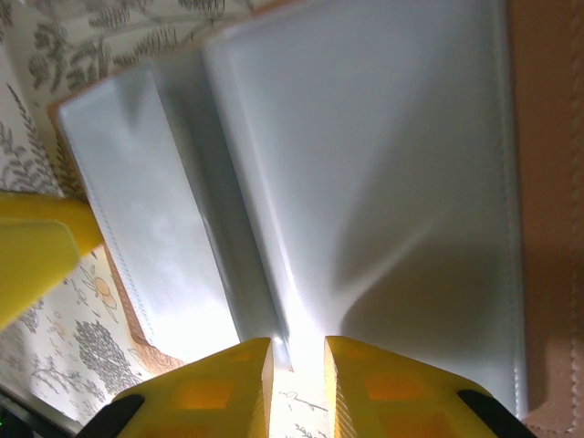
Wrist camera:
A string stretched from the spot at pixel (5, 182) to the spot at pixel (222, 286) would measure 15 centimeters.
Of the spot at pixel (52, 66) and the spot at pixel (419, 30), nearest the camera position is the spot at pixel (419, 30).
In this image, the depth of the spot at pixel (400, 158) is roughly 7 centimeters.
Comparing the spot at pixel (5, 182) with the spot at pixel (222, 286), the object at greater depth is the spot at pixel (5, 182).
